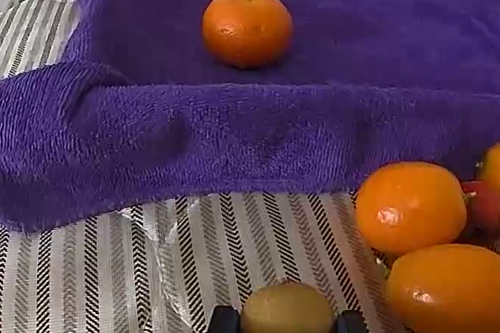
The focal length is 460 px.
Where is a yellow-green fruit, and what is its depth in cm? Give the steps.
Pixel: (286, 320)
Endpoints: (241, 325), (331, 325)
Apparent size = 331 − 241 = 90 px
Physical size ≈ 2.3 cm
Distance = focal length × physical size / apparent size = 460 × 2.3 / 90 = 11.8 cm
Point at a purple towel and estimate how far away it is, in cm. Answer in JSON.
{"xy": [423, 51], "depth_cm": 24.2}
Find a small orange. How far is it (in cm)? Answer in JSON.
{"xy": [245, 24], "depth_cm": 18.3}
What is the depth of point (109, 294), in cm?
12.9
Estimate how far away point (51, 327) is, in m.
0.118
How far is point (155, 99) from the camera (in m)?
0.129
